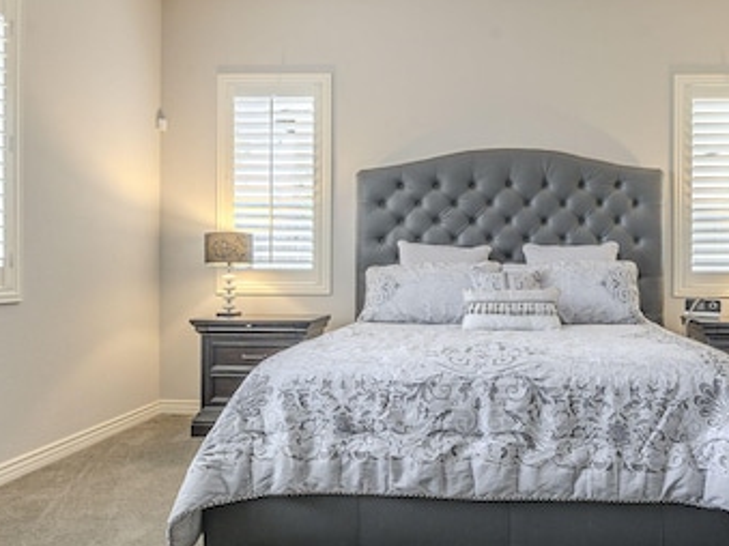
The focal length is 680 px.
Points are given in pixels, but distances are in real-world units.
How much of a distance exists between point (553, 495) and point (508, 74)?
3.27 m

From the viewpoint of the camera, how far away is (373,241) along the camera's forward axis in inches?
188

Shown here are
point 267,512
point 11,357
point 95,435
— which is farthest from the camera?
point 95,435

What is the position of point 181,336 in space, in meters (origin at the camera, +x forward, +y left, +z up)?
(5.19, 1.26, -0.45)

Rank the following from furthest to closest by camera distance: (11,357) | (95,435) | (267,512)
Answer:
(95,435), (11,357), (267,512)

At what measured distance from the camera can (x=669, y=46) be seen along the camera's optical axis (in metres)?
4.45

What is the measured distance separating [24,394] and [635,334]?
3140mm

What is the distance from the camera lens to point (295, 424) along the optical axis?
2.47 m

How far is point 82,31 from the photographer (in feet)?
14.3

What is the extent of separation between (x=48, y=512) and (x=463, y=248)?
2660mm

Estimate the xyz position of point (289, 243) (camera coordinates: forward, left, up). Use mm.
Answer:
(5001, 501, 207)

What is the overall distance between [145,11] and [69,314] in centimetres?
218

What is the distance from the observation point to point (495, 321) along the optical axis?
3.49m

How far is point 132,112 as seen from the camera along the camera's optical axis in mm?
4856

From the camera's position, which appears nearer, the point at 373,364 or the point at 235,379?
the point at 373,364

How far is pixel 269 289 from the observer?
5.03 meters

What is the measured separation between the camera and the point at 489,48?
4700 millimetres

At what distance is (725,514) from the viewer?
7.10 feet

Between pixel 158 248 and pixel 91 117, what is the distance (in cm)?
111

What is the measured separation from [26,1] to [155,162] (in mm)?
1449

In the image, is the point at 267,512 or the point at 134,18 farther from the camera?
the point at 134,18

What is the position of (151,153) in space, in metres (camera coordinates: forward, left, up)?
(5.12, 1.45, 0.84)
